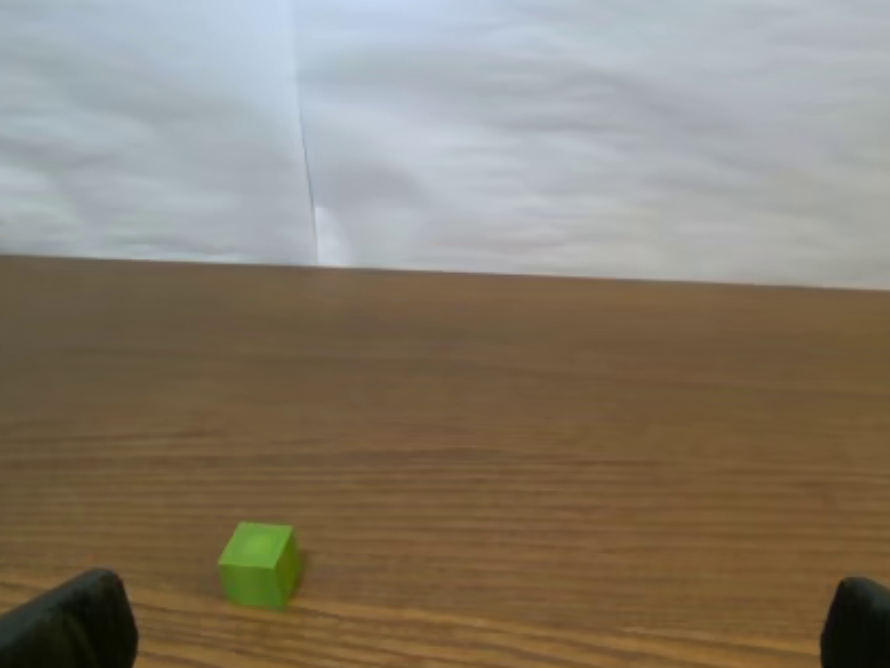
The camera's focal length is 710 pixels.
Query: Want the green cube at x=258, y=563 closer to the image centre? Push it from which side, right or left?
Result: Left.
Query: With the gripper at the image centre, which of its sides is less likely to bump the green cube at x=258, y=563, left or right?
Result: Right.
